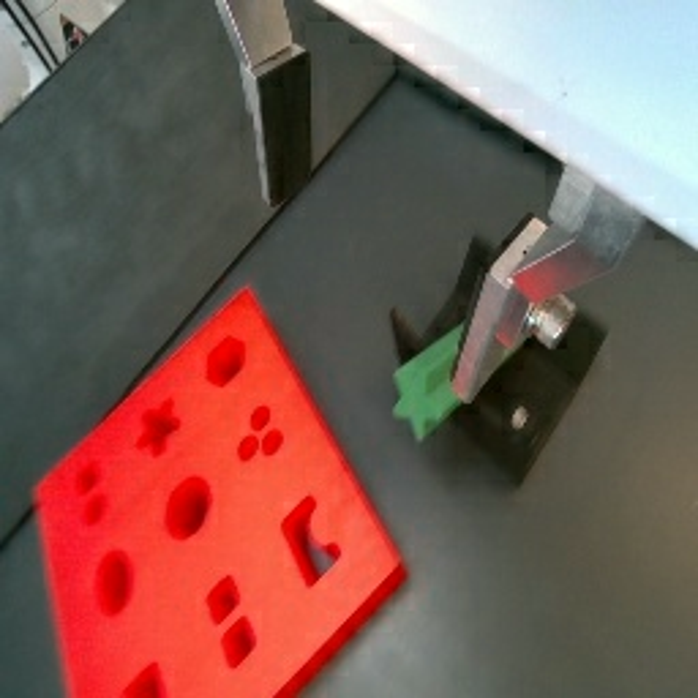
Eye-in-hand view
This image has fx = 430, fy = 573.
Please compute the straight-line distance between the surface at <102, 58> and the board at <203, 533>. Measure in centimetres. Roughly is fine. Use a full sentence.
The estimated distance from the board at <203, 533> to the surface at <102, 58> is 35 cm.
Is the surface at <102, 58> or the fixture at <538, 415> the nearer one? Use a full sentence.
Comparing the surface at <102, 58> with the fixture at <538, 415>, the nearer to the camera is the fixture at <538, 415>.
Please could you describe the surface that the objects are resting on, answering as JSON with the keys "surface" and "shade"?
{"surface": "smooth, flat surface", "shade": "dark grey"}
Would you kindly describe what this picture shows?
A gripper's metal fingers are seen above a dark surface, with a green star-shaped piece in a black holder beside a red board with variously shaped holes.
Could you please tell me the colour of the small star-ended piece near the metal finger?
The star-ended piece is green.
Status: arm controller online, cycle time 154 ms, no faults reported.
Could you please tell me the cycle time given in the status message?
154 ms
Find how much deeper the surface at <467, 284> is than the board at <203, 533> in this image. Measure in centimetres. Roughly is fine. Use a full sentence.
The depth gap between the board at <203, 533> and the farther surface at <467, 284> is 6 cm.
